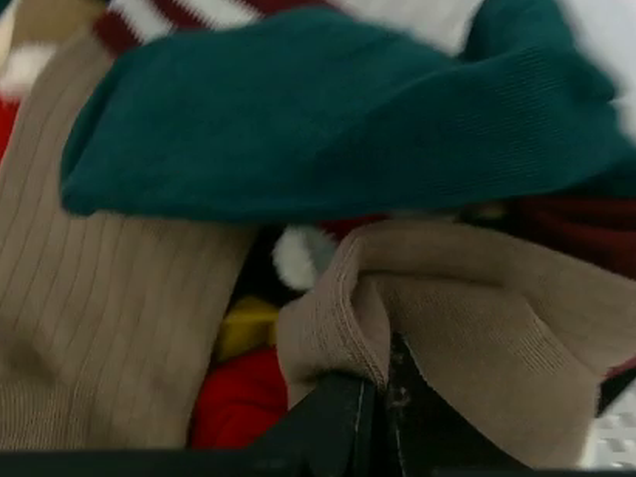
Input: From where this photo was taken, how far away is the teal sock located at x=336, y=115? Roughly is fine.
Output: roughly 13 cm
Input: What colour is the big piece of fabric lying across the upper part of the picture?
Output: Dark teal green
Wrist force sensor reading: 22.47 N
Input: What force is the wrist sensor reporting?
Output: The wrist sensor is reporting a force of 22.47 N.
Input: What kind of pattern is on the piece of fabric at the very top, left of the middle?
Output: It has dark red and white stripes.
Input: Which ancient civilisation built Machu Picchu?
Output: The Inca
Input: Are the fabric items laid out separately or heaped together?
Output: They are heaped together in an overlapping pile.
